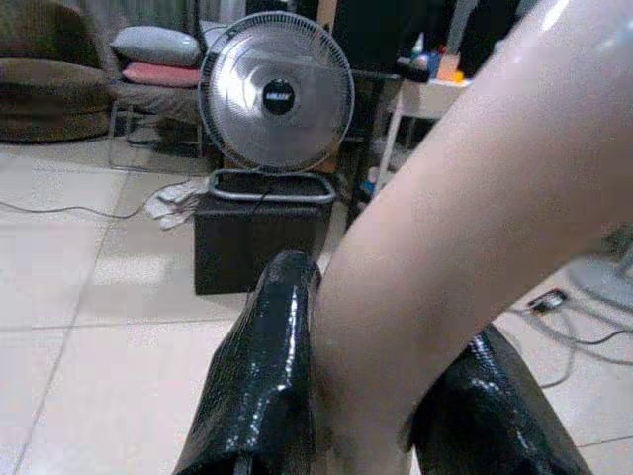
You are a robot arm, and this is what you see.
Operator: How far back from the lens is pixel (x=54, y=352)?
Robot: roughly 928 mm
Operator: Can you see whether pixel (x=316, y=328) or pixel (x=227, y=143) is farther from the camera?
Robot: pixel (x=227, y=143)
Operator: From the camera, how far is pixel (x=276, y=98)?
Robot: roughly 1031 mm
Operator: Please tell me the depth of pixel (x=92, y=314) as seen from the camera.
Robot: roughly 1036 mm
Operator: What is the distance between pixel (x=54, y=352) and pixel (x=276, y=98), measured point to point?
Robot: roughly 807 mm
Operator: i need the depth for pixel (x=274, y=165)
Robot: roughly 1110 mm
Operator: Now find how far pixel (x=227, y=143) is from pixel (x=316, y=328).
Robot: roughly 1066 mm
